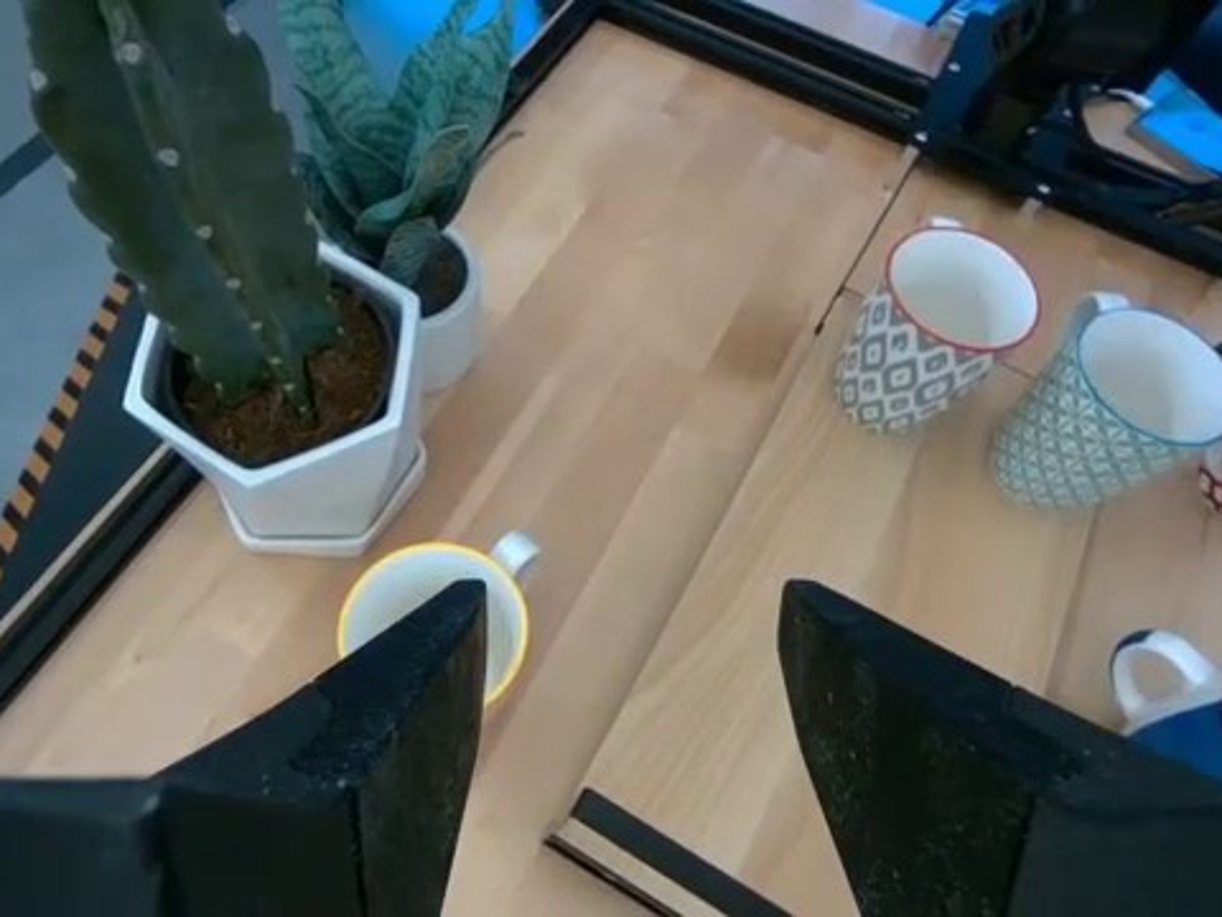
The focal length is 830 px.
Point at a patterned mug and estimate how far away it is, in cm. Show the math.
Location: (1139, 396)
Edge pixels: (1086, 505), (1194, 332)
Size in pixels = sqrt((1194 - 1086)^2 + (505 - 332)^2) = 204 px
Actual size: about 10.7 cm
Depth = focal length * actual size / size in pixels = 830 * 10.7 / 204 = 43.5 cm
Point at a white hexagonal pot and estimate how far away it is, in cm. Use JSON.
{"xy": [311, 505], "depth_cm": 43.2}
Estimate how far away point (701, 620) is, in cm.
45.8
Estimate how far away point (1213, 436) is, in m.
0.412
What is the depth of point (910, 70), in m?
0.746
